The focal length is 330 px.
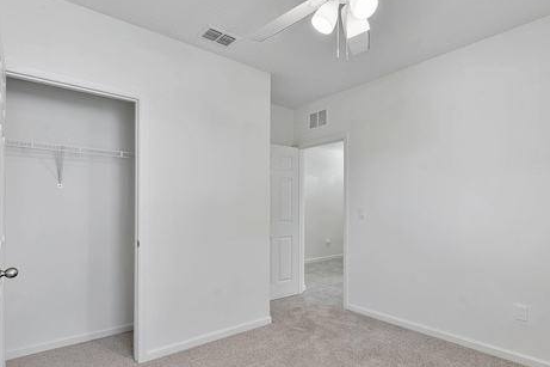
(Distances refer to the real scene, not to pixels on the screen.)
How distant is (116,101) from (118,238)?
4.25ft

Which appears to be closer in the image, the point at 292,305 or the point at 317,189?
the point at 292,305

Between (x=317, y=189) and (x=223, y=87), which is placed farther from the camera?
(x=317, y=189)

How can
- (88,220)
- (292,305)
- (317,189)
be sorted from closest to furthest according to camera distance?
1. (88,220)
2. (292,305)
3. (317,189)

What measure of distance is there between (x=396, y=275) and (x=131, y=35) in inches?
126

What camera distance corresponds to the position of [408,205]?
10.8 feet

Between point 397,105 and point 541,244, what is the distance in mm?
1767

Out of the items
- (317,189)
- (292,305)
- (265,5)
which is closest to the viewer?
(265,5)

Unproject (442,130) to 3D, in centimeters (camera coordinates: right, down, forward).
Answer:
(154, -48, 308)

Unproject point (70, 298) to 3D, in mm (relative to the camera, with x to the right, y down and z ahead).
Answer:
(-1778, 1007, 2922)

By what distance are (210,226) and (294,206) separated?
66.1 inches

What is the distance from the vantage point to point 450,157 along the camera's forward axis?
3.01 m

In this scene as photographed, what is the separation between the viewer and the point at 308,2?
1.73 m

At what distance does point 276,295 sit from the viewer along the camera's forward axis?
4226mm

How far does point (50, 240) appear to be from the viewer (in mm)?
2851

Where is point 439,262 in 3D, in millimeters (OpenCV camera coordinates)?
(1526, 733, 3015)

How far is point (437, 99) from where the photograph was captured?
3.12 metres

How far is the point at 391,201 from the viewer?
11.3ft

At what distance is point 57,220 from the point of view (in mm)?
2893

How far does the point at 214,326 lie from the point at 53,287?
1.40 metres

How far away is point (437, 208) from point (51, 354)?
3.51 metres

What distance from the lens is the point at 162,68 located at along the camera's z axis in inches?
111

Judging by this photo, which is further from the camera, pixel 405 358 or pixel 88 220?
pixel 88 220
